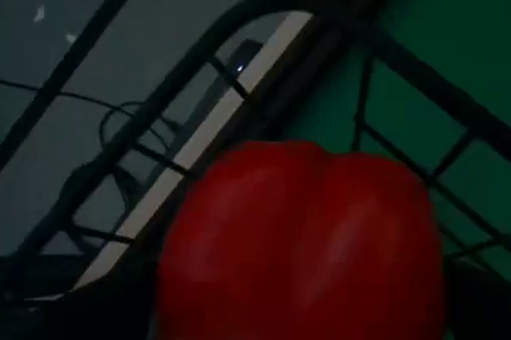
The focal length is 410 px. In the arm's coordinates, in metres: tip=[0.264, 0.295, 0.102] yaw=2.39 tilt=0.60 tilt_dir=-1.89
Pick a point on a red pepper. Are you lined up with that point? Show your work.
Red pepper: at (301, 282)
Spot straight below the gripper: (306, 280)
Error right in the picture ≈ 0.004 m
Error up in the picture ≈ -0.001 m
Picture right, in the arm's axes = (cos(yaw), sin(yaw)) = (cos(2.39), sin(2.39)) = (-0.731, 0.683)
Picture up, in the arm's axes = (-sin(yaw), cos(yaw)) = (-0.683, -0.731)
Move = error right × picture right + error up × picture up = 0.004 × (-0.731, 0.683) + (-0.001) × (-0.683, -0.731) = (-0.002, 0.003) m
Goal = tip + move = (0.264, 0.295) + (-0.002, 0.003) = (0.262, 0.298) m
Length of the move = √((-0.002)² + 0.003²) = 0.004 m
Lined up (within 0.02 m)? 0.004 < 0.02, so yes
